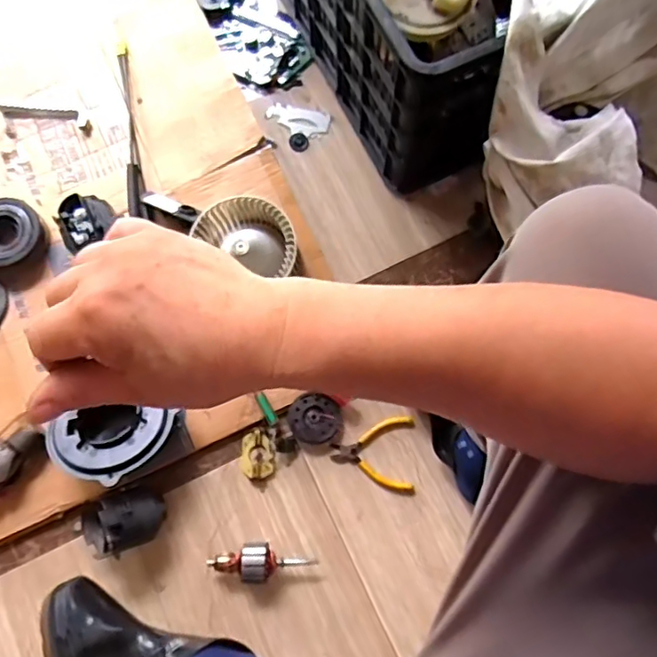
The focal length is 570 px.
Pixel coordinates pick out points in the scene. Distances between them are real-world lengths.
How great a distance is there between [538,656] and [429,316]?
27.3 cm

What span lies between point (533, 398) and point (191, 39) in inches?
33.35

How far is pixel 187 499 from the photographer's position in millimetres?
770

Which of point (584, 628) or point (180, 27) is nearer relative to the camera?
point (584, 628)

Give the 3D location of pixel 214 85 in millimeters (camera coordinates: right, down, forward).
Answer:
(-172, -366, 863)

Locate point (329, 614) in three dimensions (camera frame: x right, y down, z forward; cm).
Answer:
(0.2, 36.8, 73.5)

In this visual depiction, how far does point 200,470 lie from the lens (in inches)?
30.42

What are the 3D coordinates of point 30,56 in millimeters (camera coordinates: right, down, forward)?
(-480, -438, 921)

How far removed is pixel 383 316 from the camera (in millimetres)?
262

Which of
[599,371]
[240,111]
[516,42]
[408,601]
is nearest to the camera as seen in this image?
[599,371]

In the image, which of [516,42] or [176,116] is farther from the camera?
[176,116]

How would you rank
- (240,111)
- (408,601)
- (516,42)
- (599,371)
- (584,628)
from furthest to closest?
1. (240,111)
2. (408,601)
3. (516,42)
4. (584,628)
5. (599,371)

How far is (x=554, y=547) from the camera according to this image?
1.234 ft

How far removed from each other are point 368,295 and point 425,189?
635 millimetres

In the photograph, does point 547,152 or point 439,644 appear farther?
point 547,152

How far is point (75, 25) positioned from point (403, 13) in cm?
59.3

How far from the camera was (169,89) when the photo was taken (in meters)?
0.88

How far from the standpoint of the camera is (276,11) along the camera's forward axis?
37.48 inches

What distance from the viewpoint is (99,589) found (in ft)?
2.35

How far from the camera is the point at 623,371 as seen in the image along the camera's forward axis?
25.3 centimetres

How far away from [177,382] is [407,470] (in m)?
0.57

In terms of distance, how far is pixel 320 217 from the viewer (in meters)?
0.86

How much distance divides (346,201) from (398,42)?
0.950 feet
